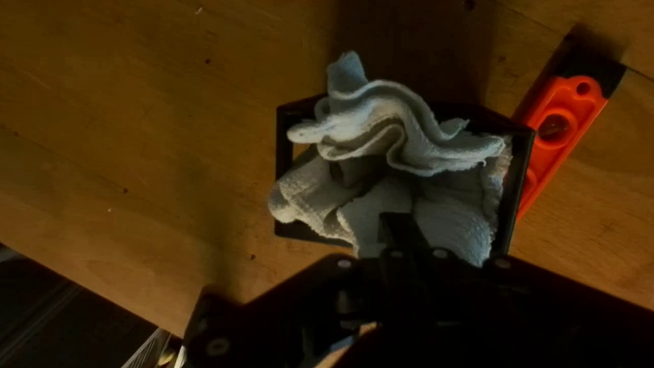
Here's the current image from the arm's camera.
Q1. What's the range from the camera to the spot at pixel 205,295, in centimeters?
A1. 42.5 cm.

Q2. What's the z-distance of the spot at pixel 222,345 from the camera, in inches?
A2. 3.4 in.

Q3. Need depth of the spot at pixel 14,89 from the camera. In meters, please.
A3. 0.391 m.

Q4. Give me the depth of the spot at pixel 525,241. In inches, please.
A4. 13.3 in.

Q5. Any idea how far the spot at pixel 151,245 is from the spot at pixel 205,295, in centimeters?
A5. 8.3 cm.

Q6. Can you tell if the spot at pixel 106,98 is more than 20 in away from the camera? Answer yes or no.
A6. No.

